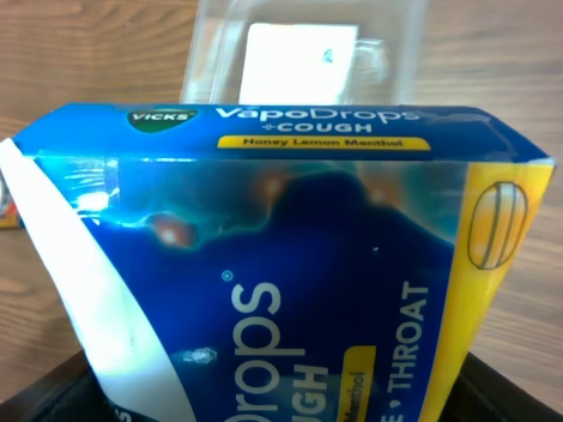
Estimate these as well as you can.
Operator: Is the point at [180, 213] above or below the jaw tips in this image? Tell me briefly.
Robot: In the image, the point at [180, 213] is above the jaw tips.
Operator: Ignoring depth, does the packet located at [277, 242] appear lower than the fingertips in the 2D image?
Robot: No.
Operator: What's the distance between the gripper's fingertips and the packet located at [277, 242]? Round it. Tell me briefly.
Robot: About 0.05 metres.
